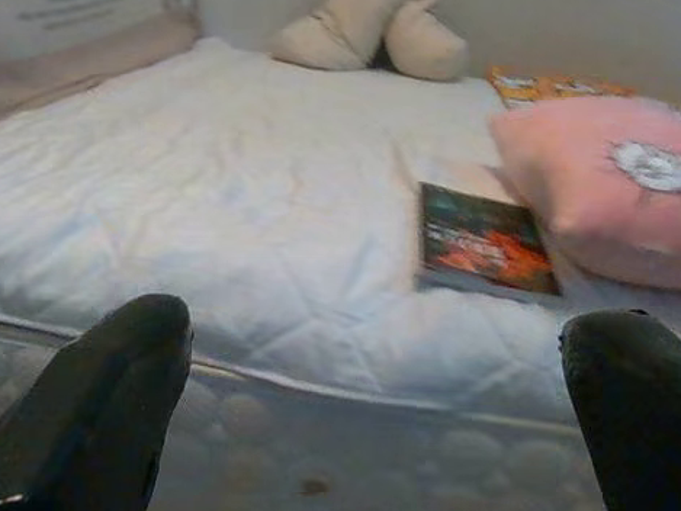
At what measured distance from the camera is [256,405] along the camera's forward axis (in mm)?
532

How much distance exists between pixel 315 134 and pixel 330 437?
1.719 ft

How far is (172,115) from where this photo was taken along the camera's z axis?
3.044 feet

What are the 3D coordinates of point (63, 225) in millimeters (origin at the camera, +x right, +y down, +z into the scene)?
(-272, -29, 580)

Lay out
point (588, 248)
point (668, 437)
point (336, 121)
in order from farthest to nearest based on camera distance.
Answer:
point (336, 121), point (588, 248), point (668, 437)

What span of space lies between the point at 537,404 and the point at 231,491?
1.006ft

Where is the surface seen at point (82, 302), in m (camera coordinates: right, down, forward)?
(-0.232, 0.043, 0.529)

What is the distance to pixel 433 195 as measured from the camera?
70.7 cm

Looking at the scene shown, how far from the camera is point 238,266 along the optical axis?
561 millimetres

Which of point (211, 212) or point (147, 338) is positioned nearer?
point (147, 338)

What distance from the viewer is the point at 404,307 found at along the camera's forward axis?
54.6 cm

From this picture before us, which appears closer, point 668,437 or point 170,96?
point 668,437

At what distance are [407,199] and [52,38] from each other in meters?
0.705

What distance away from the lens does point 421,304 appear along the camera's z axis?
54.8 cm

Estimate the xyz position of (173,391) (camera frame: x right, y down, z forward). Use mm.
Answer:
(-26, 22, 93)

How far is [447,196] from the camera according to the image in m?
0.709

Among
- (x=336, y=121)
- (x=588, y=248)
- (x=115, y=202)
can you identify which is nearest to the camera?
(x=588, y=248)

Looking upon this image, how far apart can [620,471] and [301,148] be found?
2.610 ft

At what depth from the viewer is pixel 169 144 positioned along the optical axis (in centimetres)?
80.1

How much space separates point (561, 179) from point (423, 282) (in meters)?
0.170

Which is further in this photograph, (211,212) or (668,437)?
(211,212)

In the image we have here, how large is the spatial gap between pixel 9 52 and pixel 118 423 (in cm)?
102.1

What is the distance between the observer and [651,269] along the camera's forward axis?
520 millimetres
